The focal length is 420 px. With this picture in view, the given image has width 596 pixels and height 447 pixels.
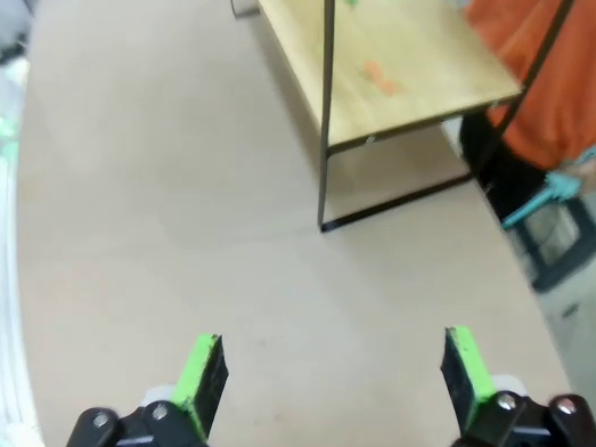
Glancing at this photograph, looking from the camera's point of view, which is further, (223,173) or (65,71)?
(65,71)

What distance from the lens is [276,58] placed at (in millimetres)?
587

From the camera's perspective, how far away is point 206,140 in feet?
1.78

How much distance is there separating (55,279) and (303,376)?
1.153ft

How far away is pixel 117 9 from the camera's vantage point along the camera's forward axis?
2.376 feet

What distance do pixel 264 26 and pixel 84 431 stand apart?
0.66m

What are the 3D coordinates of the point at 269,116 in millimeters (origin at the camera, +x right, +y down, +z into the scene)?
(-38, -143, 544)

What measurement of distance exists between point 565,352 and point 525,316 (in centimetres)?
95.2

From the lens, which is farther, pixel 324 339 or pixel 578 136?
pixel 578 136

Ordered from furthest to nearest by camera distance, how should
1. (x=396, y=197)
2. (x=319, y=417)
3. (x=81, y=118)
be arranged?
(x=81, y=118) > (x=396, y=197) > (x=319, y=417)

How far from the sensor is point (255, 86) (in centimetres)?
57.0

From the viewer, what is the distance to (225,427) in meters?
0.39

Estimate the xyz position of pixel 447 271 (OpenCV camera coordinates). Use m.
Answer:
(0.160, 0.052, 0.426)

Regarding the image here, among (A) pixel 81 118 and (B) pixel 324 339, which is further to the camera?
(A) pixel 81 118

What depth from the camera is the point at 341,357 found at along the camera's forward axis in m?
0.41

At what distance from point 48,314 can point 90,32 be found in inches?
22.28

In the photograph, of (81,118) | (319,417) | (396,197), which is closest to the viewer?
(319,417)

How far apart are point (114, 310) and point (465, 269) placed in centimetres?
40.7

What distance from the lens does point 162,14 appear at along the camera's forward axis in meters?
0.69

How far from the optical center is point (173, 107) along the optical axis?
1.896ft

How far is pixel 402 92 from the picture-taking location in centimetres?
32.8

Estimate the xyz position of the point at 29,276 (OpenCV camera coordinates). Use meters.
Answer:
(-0.378, 0.076, 0.498)

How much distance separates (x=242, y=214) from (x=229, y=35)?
32.9cm
